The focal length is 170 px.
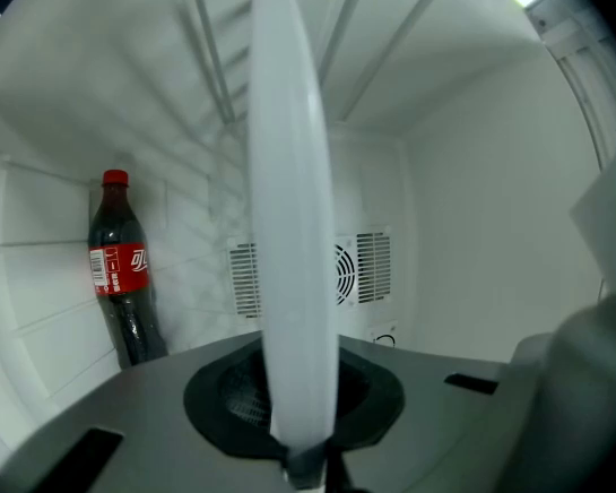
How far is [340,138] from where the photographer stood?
18.8cm

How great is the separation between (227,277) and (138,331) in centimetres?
11.4

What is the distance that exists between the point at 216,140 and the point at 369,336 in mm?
309

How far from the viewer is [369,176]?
19.9 centimetres

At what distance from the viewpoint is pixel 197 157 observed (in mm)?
157

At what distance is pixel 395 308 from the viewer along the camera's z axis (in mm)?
217

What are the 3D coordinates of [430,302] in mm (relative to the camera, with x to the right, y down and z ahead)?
(155, 70, 189)

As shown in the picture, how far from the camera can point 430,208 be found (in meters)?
0.180

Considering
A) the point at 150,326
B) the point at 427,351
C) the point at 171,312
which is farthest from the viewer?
the point at 427,351

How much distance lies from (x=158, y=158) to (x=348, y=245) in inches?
9.76

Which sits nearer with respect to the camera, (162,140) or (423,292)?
(162,140)

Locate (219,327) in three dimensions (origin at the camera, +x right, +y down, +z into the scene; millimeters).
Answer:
(-101, 95, 172)

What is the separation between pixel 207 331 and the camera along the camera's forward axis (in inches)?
6.62

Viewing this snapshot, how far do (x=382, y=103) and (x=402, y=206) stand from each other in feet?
0.413

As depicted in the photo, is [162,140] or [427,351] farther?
[427,351]

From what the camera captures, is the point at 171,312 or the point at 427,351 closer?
the point at 171,312

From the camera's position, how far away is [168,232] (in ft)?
0.506

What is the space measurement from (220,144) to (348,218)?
0.559ft

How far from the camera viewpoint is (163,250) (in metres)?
0.153

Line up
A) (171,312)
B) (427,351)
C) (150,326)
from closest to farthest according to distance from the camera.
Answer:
(150,326)
(171,312)
(427,351)

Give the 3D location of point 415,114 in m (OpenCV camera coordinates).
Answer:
(0.121, -0.144, 0.147)

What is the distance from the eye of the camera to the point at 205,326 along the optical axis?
0.167m

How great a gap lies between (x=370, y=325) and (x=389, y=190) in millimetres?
176
